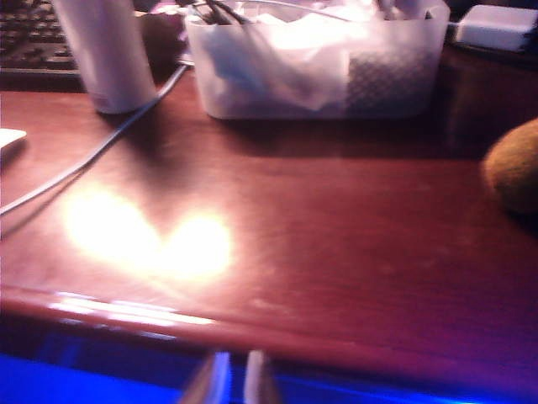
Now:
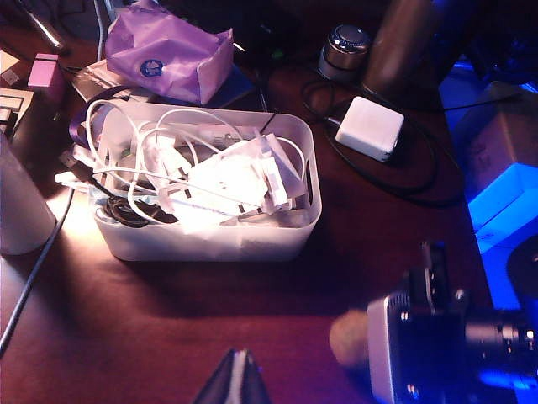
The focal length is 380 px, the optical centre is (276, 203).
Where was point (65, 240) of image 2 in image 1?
[164, 106]
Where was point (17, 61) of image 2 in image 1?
[146, 12]
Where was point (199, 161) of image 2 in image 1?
hidden
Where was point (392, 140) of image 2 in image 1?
[529, 22]
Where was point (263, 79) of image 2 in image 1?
hidden
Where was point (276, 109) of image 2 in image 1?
hidden
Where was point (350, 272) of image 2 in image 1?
[498, 128]
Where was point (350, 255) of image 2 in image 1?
[495, 115]
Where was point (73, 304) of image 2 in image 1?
[161, 144]
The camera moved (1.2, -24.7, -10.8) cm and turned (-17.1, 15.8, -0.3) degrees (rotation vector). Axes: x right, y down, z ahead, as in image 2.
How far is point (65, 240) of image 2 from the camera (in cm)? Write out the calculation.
Match in image 1: (164, 106)
Lens distortion: small
Without the rotation = (164, 106) rotated by (17.1, -15.8, 0.3) degrees = (8, -57)
Disparity in y = -57 - 240 = -297 px
Pixels from centre = -57 - 203 = -260 px
Depth = (focal length * move down - pixels from centre * move ahead) / disparity = (380 * (-24.7) - (-260) * (-10.8)) / (-297) = (-9386 - 2808) / (-297) = -12194 / (-297) = 41.1 cm
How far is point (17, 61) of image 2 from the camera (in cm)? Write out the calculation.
Match in image 1: (146, 12)
Lens distortion: small
Without the rotation = (146, 12) rotated by (17.1, -15.8, 0.3) degrees = (-44, -221)
Disparity in y = -221 - 61 = -282 px
Pixels from centre = -221 - 203 = -424 px
Depth = (focal length * move down - pixels from centre * move ahead) / disparity = (380 * (-24.7) - (-424) * (-10.8)) / (-282) = (-9386 - 4579.2) / (-282) = -13965.2 / (-282) = 49.5 cm
